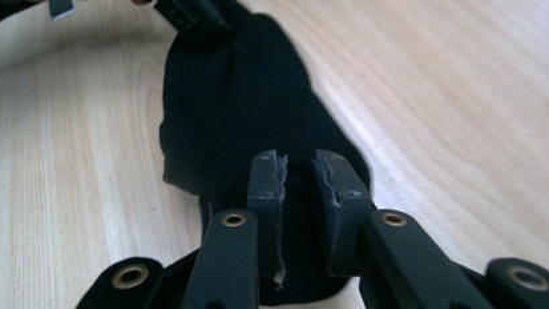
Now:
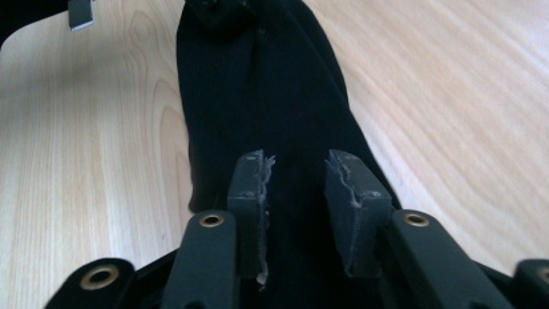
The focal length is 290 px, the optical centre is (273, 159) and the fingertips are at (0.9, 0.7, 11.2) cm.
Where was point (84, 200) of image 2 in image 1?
[76, 180]
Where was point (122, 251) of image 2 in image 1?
[116, 225]
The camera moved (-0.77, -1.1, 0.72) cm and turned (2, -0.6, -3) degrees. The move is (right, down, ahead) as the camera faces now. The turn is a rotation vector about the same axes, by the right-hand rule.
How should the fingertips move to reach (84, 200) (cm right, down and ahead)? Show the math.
Same point in image 1: (76, 180)
Lens distortion: small
Corrected for the turn = (76, 180) rotated by (-2, 0.6, 3) degrees = (79, 180)
Disparity in y = 180 - 200 = -20 px
Pixels from centre = 180 - 159 = 21 px
Depth = (focal length * move down - pixels from centre * move ahead) / disparity = (290 * (-1.1) - 21 * 0.72) / (-20) = (-319 - 15.12) / (-20) = -334.12 / (-20) = 16.7 cm
Right of the camera = (x - centre x) * depth / focal length = (84 - 273) * 16.7 / 290 = -10.9 cm
Down from the camera = (y - centre y) * depth / focal length = (200 - 159) * 16.7 / 290 = 2.4 cm
Offset = (right, down, depth) - fingertips = (-10.9, 2.4, 16.7) - (0.9, 0.7, 11.2) = (-11.8, 1.7, 5.5) cm
Between the fingers? no
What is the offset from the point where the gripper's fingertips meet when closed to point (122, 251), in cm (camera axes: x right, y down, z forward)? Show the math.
Same point in image 1: (116, 225)
Lens distortion: small
Corrected for the turn = (116, 225) rotated by (-2, 0.6, 3) degrees = (115, 227)
Disparity in y = 227 - 251 = -24 px
Pixels from centre = 227 - 159 = 68 px
Depth = (focal length * move down - pixels from centre * move ahead) / disparity = (290 * (-1.1) - 68 * 0.72) / (-24) = (-319 - 48.96) / (-24) = -367.96 / (-24) = 15.3 cm
Right of the camera = (x - centre x) * depth / focal length = (122 - 273) * 15.3 / 290 = -8.0 cm
Down from the camera = (y - centre y) * depth / focal length = (251 - 159) * 15.3 / 290 = 4.9 cm
Offset = (right, down, depth) - fingertips = (-8.0, 4.9, 15.3) - (0.9, 0.7, 11.2) = (-8.9, 4.2, 4.1) cm
Between the fingers? no
